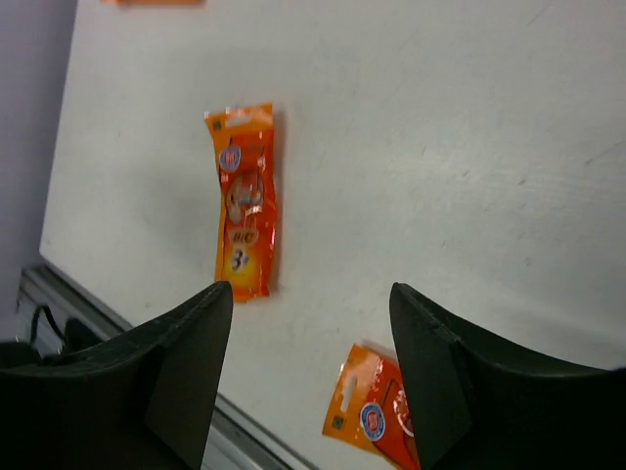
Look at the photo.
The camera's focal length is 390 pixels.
### what depth is the spot at pixel <177, 378> at
Roughly is fine. Spell it out.
ninety-three millimetres

### Along the viewing direction, how far away is the spot at pixel <106, 83>? Roughly is fine. Spell it out.
five hundred forty-two millimetres

### From where the camera stands, is the spot at pixel <545, 115> or the spot at pixel <384, 229> closer?
the spot at pixel <545, 115>

### Calculate the distance from the spot at pixel <177, 378> to the spot at pixel <582, 246>. Roughly is fine. Spell it out.
two hundred thirty-eight millimetres

### Tell me how far into the scene the spot at pixel <582, 246> sits, measured from the camera. Roughly is fine. Spell it out.
two hundred twenty-seven millimetres

